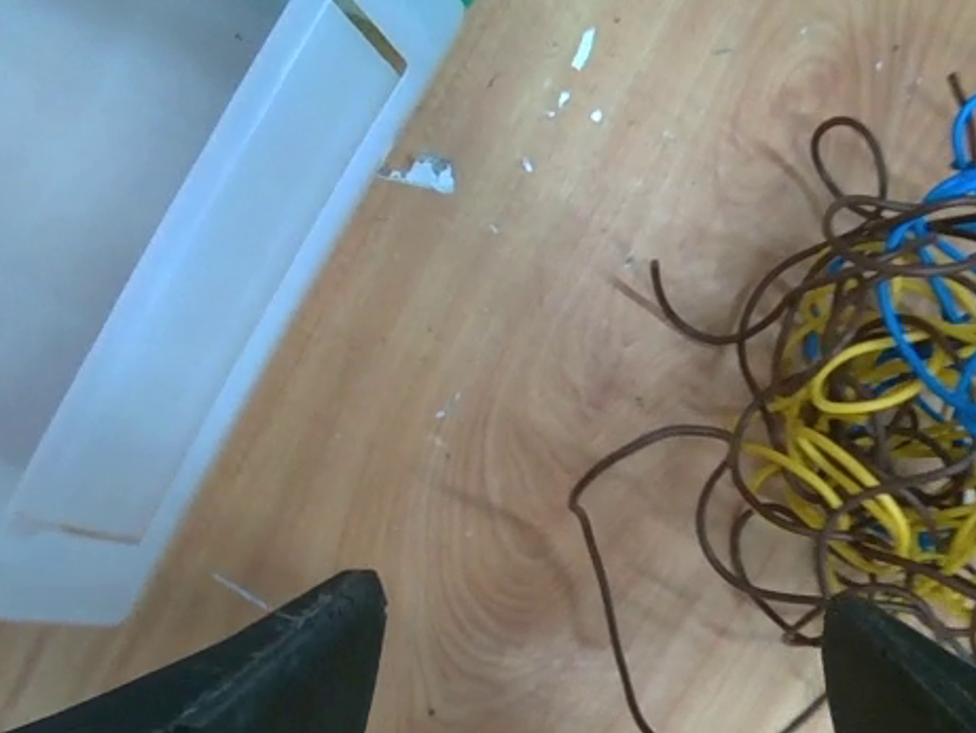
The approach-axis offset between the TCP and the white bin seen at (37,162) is 68 mm.
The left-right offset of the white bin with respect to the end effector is 105 mm to the left.
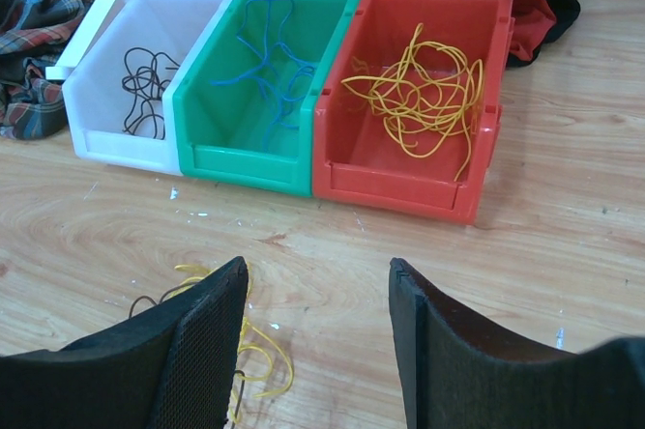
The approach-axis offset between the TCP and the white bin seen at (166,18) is 358 mm.
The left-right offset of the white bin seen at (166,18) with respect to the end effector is 174 mm to the left.
